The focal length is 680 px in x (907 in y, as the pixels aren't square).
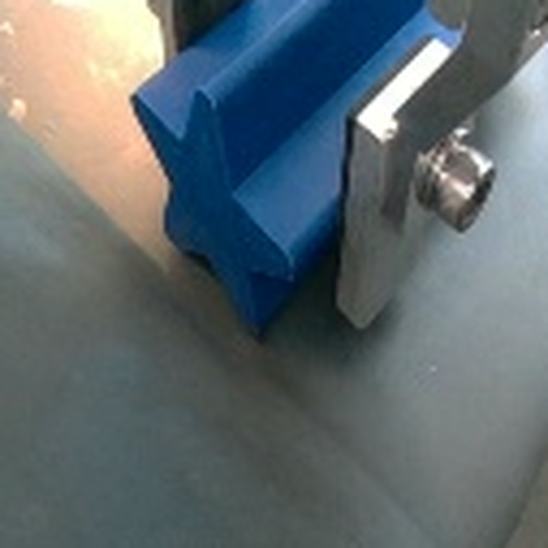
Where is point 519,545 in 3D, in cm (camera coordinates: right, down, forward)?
(4.2, 3.5, 11.3)

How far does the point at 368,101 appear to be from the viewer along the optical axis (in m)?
0.111

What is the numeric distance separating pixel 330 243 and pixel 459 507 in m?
0.046

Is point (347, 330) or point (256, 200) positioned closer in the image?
point (256, 200)

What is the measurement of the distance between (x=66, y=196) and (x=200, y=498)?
0.071 meters

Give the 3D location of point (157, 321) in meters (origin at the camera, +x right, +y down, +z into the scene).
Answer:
(-0.020, 0.006, 0.116)

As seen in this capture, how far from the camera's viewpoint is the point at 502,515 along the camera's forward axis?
129 mm

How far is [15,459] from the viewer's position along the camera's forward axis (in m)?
0.070

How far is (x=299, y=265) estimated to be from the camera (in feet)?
0.401

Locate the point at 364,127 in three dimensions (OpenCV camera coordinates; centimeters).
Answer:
(1.4, -1.7, 10.9)

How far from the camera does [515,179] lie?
0.551ft

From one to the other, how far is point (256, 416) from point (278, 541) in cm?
2.6

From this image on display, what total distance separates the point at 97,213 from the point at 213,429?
0.197ft

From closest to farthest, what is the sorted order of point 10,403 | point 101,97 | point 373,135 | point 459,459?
1. point 10,403
2. point 373,135
3. point 459,459
4. point 101,97

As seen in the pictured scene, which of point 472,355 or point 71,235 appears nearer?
point 71,235

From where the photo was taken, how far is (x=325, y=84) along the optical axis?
138mm

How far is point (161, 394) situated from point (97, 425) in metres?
0.016

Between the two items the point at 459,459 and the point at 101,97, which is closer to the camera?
the point at 459,459

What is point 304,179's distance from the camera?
0.128m

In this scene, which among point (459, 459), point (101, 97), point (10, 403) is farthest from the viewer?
point (101, 97)

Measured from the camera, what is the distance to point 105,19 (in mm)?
184

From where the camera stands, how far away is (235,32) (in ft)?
0.433
